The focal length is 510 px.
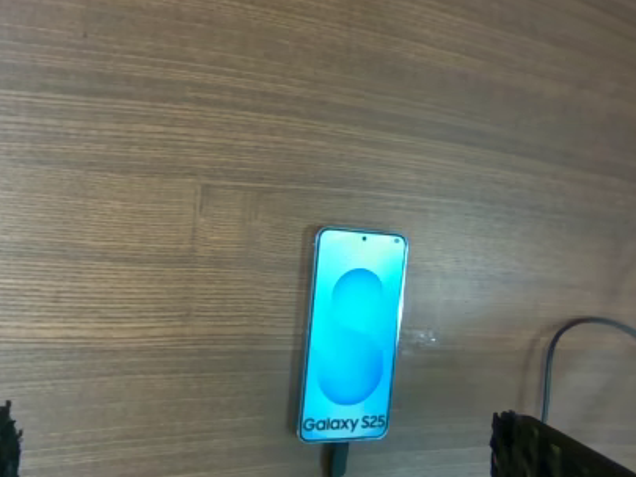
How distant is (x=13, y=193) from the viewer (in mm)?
262

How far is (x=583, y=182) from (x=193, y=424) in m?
0.370

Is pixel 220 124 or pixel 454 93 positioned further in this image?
pixel 454 93

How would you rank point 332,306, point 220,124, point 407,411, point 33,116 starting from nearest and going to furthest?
point 33,116, point 220,124, point 332,306, point 407,411

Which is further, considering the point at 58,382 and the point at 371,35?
the point at 371,35

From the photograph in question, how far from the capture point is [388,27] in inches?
14.29

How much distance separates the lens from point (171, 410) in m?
0.304

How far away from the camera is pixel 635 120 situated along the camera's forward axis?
479mm

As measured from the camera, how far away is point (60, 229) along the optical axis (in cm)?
27.3

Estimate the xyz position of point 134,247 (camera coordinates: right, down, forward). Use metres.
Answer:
(-0.109, 0.005, 0.291)

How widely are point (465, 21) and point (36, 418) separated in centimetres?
39.3

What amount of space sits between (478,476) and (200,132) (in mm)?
344

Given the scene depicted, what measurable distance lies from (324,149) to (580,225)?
24.7cm

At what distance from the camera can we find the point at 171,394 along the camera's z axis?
304mm

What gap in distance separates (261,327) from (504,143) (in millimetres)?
239

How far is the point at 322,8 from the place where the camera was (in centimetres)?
34.0

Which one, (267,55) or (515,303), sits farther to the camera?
(515,303)

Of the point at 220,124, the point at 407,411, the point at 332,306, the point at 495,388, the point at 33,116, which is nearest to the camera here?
the point at 33,116

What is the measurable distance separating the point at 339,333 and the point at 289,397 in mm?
55

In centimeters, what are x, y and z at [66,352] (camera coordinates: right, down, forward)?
(-14.4, 6.5, 27.6)

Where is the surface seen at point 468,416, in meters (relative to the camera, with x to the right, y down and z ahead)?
(0.118, 0.141, 0.409)

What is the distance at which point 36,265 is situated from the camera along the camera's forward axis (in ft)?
0.879

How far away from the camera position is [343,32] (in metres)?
0.348
